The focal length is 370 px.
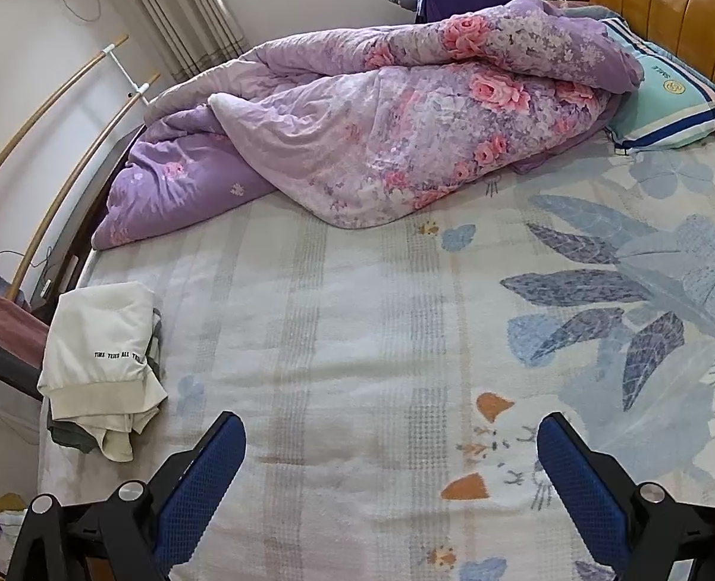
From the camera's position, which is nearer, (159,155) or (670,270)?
(670,270)

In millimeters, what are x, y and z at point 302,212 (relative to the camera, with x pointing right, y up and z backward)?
(-121, 169, -785)

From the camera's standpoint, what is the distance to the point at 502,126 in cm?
57.4

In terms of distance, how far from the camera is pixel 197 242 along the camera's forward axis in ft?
2.857

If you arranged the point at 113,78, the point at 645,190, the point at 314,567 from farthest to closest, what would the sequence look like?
the point at 113,78 > the point at 645,190 > the point at 314,567

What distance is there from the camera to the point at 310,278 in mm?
684

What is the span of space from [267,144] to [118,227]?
1.942 ft

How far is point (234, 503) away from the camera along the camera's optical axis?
494 millimetres

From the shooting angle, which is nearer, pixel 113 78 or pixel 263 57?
pixel 263 57

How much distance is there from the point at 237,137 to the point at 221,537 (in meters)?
0.853

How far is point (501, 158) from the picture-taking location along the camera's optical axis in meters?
0.600

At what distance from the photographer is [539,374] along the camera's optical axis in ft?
1.483

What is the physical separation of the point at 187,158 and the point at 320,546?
104.7cm

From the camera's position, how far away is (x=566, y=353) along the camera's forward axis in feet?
1.488

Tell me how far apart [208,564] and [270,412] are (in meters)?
0.299

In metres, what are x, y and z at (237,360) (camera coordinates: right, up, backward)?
(-0.220, -0.124, -0.637)

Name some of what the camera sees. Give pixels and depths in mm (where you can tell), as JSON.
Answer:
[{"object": "pillow", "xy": [675, 99]}, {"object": "white garment", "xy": [98, 361], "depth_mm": 567}, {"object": "leaf-patterned sheet", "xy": [568, 343], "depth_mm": 460}, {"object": "quilt", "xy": [389, 123], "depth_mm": 683}]

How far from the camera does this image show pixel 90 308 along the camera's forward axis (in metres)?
0.634
